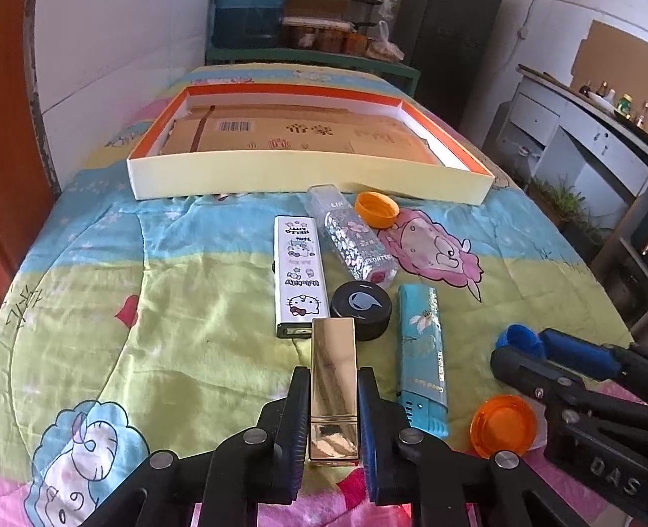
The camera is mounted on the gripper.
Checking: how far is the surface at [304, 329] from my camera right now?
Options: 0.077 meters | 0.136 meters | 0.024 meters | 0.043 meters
0.136 meters
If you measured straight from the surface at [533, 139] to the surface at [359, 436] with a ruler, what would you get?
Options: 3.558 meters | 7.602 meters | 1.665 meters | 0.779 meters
1.665 meters
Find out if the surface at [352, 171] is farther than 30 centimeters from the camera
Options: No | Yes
No
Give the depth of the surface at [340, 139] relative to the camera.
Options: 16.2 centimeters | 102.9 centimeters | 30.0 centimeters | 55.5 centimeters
30.0 centimeters
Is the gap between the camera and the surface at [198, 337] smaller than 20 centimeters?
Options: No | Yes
Yes
